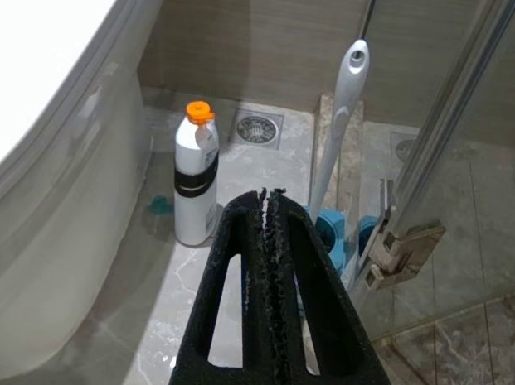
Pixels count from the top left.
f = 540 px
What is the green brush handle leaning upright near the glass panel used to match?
The handle is white or grey, not green

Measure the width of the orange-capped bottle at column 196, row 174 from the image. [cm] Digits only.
6.4

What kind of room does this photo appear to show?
A bathroom

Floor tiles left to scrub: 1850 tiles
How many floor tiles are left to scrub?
1850 tiles

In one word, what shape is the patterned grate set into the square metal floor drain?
Round

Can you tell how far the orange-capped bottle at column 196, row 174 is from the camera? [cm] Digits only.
73.6

